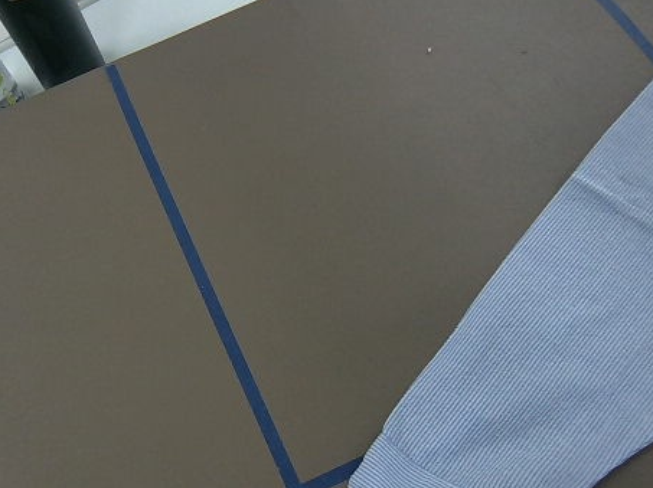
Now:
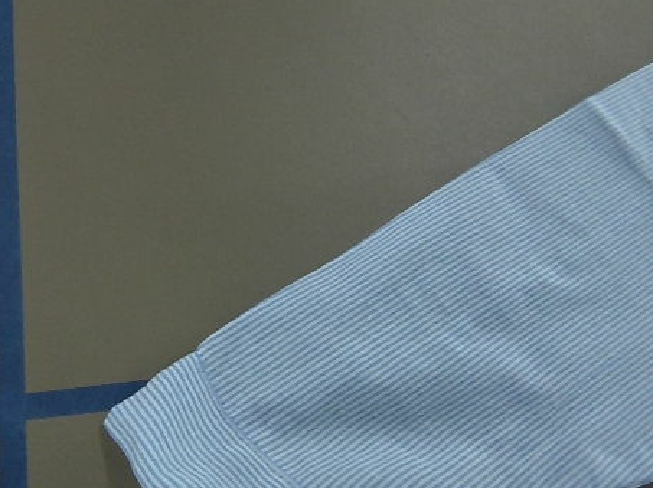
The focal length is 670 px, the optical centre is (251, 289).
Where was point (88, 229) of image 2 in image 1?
[297, 380]
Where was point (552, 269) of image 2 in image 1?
[581, 304]
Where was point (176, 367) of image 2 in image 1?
[374, 445]
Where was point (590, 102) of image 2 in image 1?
[575, 176]
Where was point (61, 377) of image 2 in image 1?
[316, 470]
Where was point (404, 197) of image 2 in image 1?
[471, 291]
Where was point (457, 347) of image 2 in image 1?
[534, 378]
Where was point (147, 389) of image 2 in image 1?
[364, 462]
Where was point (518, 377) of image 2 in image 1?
[578, 384]
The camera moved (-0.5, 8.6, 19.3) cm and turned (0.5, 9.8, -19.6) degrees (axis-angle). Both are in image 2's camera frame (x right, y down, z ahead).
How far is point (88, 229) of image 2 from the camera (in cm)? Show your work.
In image 1: (297, 380)
Lens distortion: small
Without the rotation = (297, 380) rotated by (-0.5, -9.8, 19.6) degrees = (150, 377)
Shift in y = 377 - 229 = 148 px
Pixels from centre = 377 - 289 = 88 px
Depth = (focal length · move down - pixels from centre · move ahead) / shift = (670 · 8.6 - 88 · 19.3) / 148 = (5762 - 1698.4) / 148 = 4063.6 / 148 = 27.5 cm
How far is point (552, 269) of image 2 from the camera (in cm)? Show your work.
In image 1: (581, 304)
Lens distortion: small
Without the rotation = (581, 304) rotated by (-0.5, -9.8, 19.6) degrees = (428, 393)
Shift in x = 428 - 552 = -124 px
Pixels from centre = 428 - 251 = 177 px
Depth = (focal length · move right - pixels from centre · move ahead) / shift = (670 · (-0.5) - 177 · 19.3) / (-124) = (-335 - 3416.1) / (-124) = -3751.1 / (-124) = 30.3 cm
